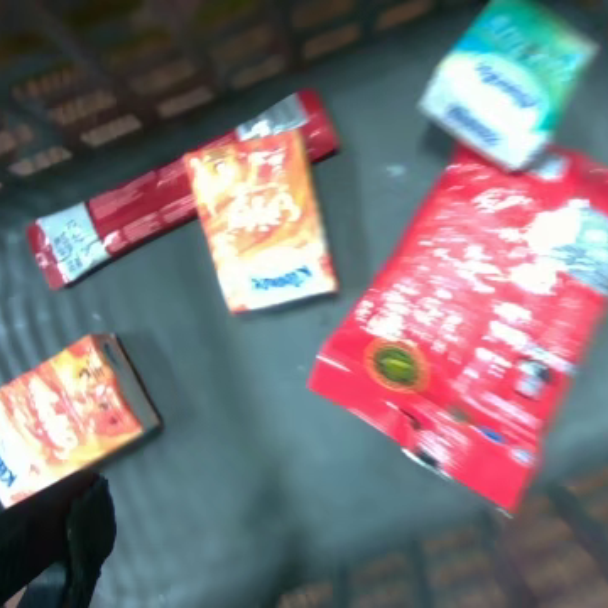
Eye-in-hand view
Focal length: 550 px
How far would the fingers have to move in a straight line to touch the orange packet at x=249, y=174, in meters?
0.180
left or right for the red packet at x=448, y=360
right
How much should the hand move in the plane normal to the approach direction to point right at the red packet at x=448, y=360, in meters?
right by 0.028, then down by 0.061
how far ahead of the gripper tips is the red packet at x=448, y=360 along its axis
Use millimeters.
144
